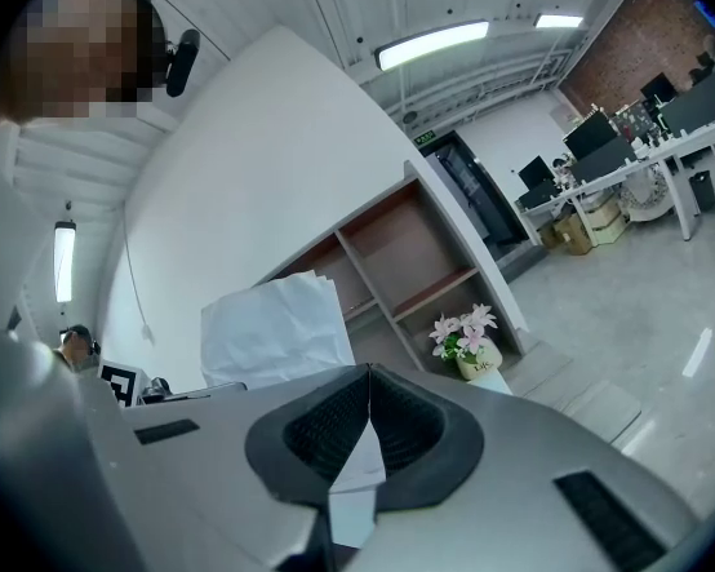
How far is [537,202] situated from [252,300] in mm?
3542

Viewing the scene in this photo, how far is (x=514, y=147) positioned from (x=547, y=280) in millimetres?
2580

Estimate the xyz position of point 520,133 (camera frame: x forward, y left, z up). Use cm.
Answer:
(225.6, -299.4, 280.2)

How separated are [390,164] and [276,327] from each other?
0.58 m

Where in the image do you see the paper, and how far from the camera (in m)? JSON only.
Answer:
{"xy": [276, 326], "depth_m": 0.275}

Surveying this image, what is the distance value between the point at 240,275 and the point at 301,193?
0.40 m

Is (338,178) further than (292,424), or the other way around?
(338,178)

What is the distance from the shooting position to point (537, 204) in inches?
81.18

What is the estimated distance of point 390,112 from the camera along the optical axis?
184.8cm

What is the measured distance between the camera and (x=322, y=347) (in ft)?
0.89

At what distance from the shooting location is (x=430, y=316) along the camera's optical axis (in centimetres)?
57.6

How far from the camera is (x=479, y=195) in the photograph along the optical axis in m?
2.94

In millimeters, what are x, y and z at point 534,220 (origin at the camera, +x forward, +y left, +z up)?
(2406, -2975, 1071)

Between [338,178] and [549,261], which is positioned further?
[549,261]

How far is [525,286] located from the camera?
6.584 feet

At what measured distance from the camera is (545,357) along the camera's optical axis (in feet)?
1.11

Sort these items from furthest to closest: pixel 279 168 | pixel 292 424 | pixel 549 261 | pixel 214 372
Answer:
pixel 549 261 → pixel 279 168 → pixel 214 372 → pixel 292 424

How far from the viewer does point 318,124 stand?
59.3 centimetres
